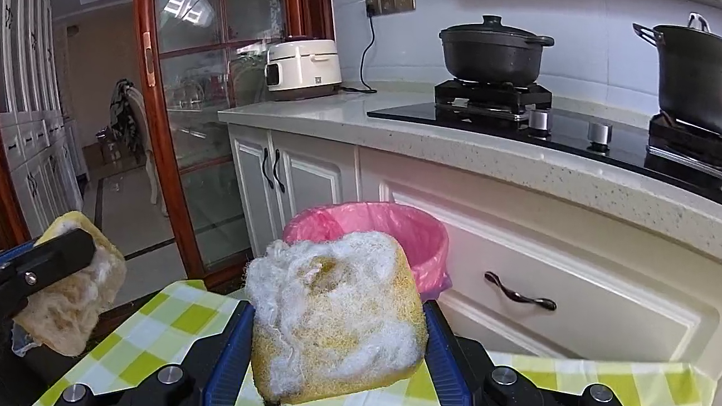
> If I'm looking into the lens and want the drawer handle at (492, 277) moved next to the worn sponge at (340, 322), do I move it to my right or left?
Right
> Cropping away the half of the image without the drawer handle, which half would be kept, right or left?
Right
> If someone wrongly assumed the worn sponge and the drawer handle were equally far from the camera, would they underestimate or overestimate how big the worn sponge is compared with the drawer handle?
Overestimate
